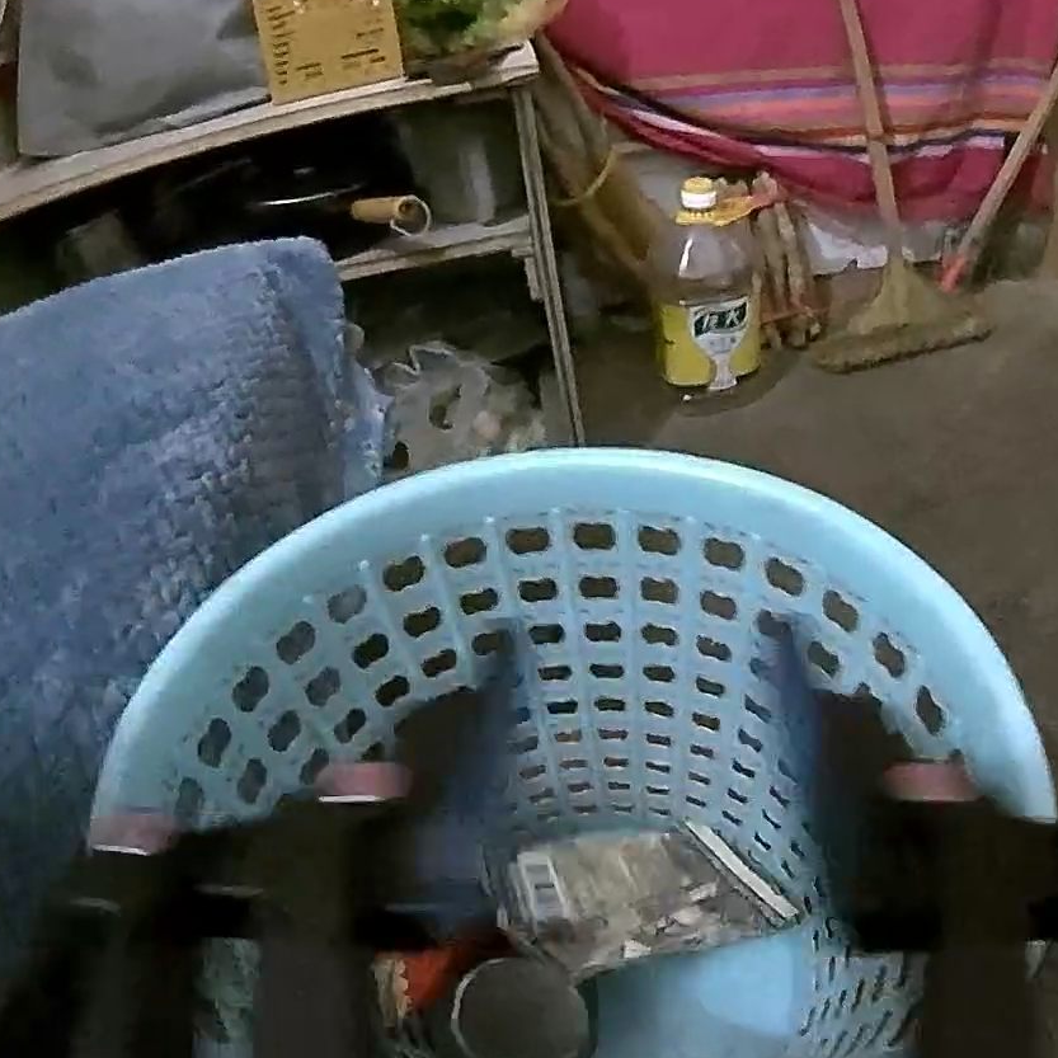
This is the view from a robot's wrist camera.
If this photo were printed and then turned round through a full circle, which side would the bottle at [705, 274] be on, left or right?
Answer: Right
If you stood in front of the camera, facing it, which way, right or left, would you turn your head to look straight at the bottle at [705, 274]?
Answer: Left
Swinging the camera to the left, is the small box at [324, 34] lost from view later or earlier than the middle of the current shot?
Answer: Later
